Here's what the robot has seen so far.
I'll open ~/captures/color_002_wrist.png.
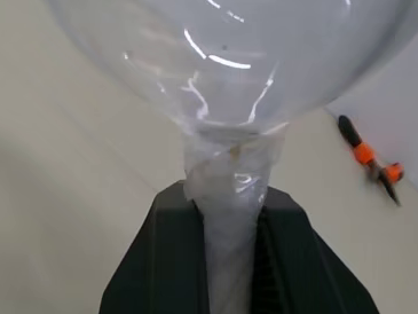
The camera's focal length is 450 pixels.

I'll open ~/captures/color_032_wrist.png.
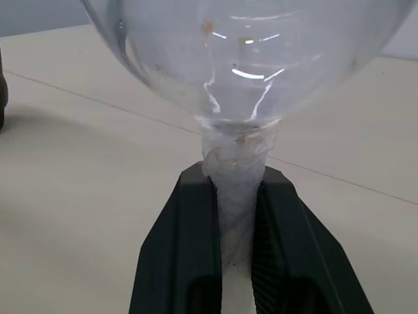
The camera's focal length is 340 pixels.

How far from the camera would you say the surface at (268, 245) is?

68 mm.

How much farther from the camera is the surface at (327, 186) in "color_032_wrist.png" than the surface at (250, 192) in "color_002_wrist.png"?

145 mm.

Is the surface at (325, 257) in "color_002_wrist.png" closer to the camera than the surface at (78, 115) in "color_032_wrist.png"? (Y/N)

Y.

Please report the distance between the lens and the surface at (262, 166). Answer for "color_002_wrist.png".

73 mm.

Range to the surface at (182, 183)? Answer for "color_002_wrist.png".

87 mm.

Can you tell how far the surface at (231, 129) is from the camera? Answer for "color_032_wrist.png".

71 mm.

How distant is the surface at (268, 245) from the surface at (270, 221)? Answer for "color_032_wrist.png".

5 mm.

